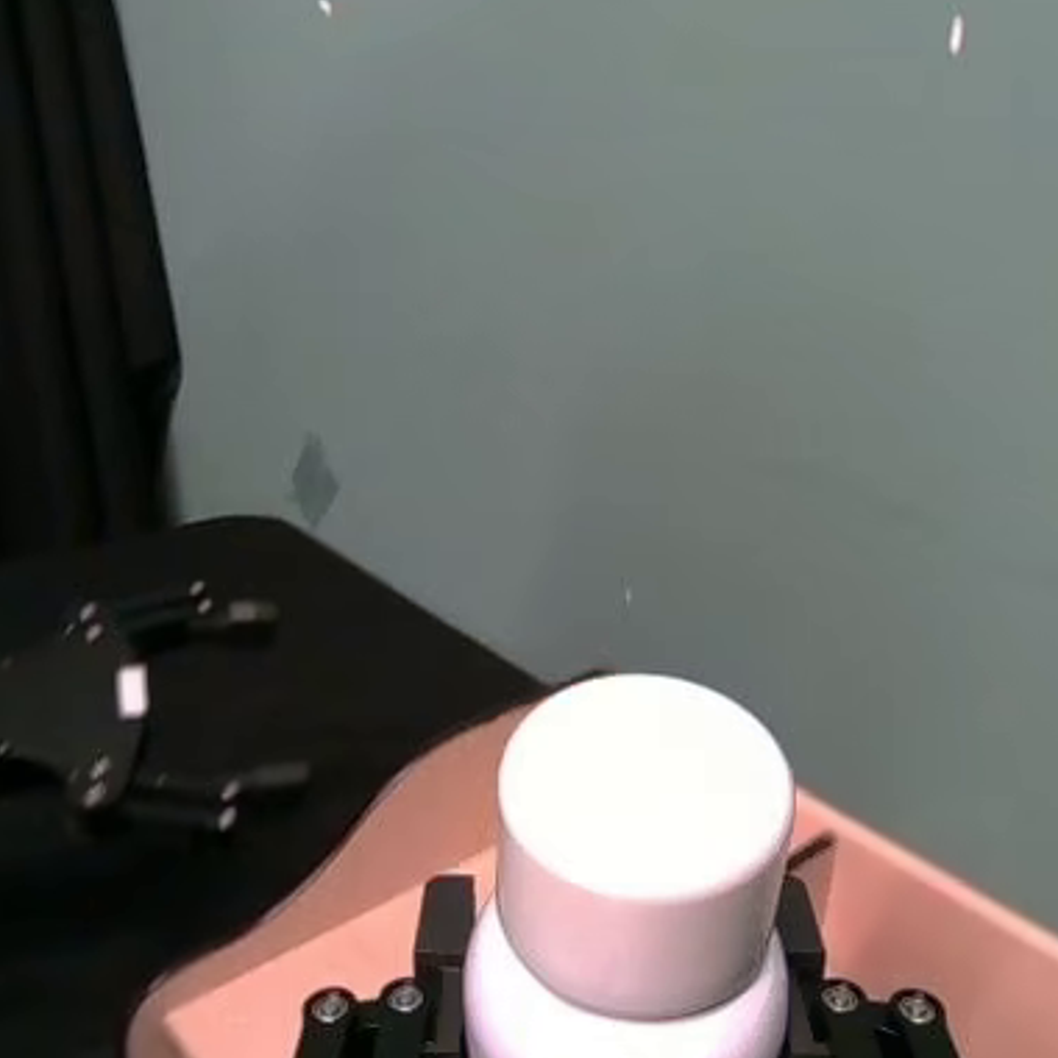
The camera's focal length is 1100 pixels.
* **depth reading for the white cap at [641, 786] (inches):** 5
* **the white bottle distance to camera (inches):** 5
